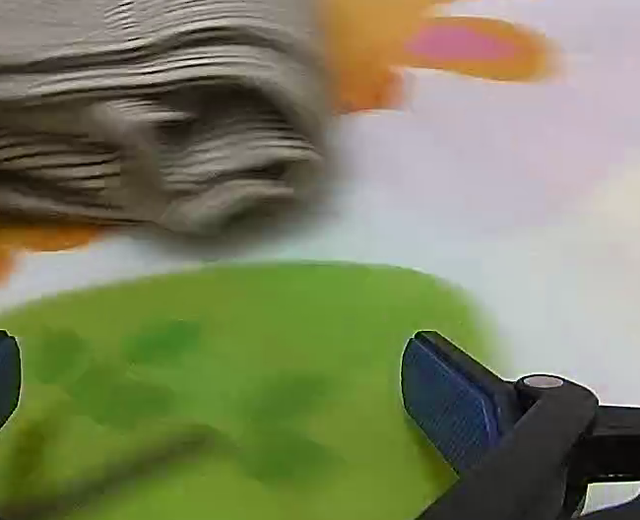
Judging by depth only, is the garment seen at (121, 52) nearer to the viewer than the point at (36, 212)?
Yes.
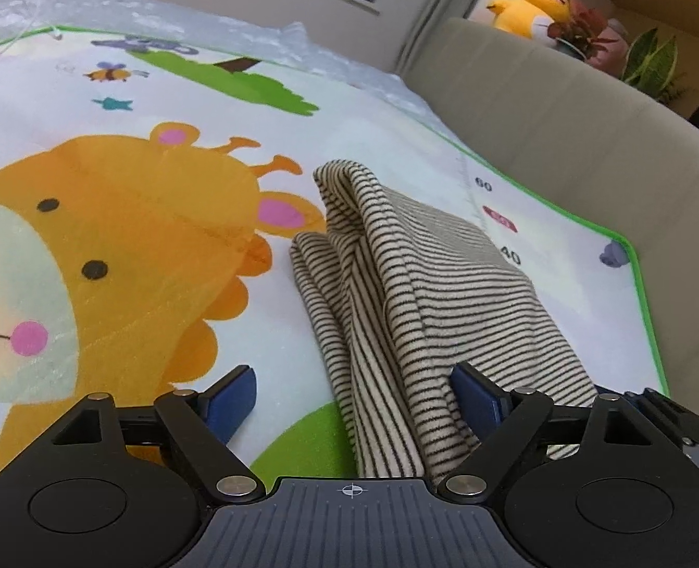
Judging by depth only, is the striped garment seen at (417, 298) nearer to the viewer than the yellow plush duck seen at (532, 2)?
Yes.
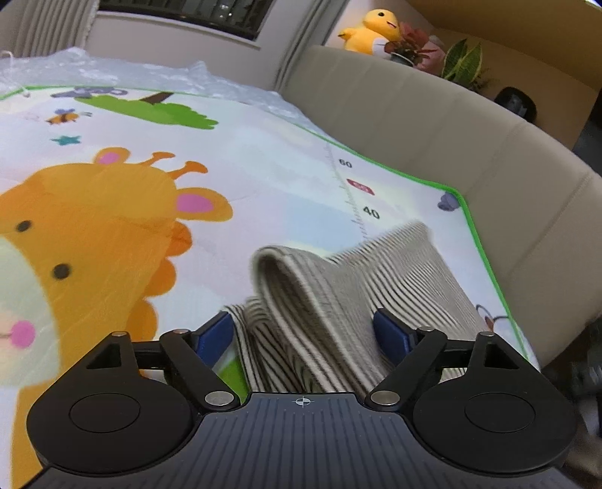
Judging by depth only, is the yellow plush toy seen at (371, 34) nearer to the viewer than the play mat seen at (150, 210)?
No.
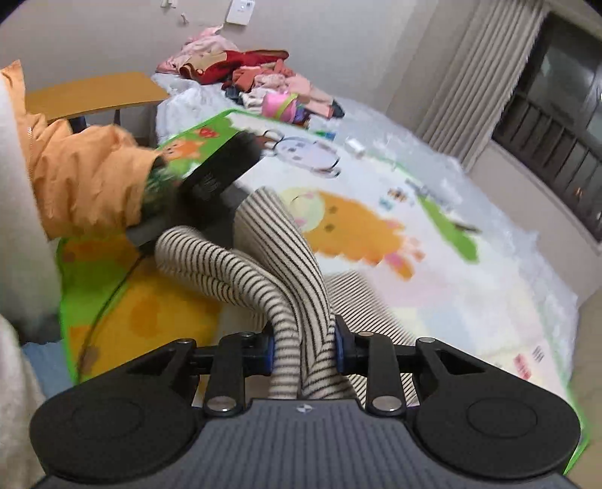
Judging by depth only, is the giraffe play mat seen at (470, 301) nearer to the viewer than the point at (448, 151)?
Yes.
